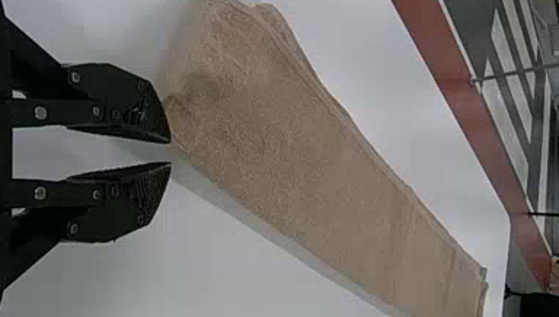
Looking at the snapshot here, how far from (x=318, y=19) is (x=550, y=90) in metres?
8.168

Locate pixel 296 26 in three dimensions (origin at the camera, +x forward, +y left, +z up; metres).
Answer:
(0.346, -0.018, 0.146)

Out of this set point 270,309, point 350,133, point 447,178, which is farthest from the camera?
point 447,178

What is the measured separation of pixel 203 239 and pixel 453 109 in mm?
3101

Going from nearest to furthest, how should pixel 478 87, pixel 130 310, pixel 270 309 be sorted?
pixel 130 310, pixel 270 309, pixel 478 87

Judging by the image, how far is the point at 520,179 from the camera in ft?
14.334

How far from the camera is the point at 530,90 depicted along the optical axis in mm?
5114

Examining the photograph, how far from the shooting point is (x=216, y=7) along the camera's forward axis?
10.13 inches

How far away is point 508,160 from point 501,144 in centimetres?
36.3

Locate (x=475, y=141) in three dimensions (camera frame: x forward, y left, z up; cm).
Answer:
(321.3, -199.9, 17.2)

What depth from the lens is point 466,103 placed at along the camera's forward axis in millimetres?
3093

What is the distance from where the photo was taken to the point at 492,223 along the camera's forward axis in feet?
2.578

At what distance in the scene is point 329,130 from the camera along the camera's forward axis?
350 mm

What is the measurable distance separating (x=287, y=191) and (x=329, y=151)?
7.3cm

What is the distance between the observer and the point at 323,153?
0.345 m

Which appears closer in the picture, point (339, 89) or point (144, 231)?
point (144, 231)

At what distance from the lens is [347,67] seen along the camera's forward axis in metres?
0.407

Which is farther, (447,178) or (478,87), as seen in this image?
(478,87)

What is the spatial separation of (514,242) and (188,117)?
16.400ft

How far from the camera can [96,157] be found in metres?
0.210

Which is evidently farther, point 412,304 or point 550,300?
point 550,300

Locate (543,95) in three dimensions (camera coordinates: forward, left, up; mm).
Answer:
(5864, -4944, 1188)

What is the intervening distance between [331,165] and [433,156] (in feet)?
1.012
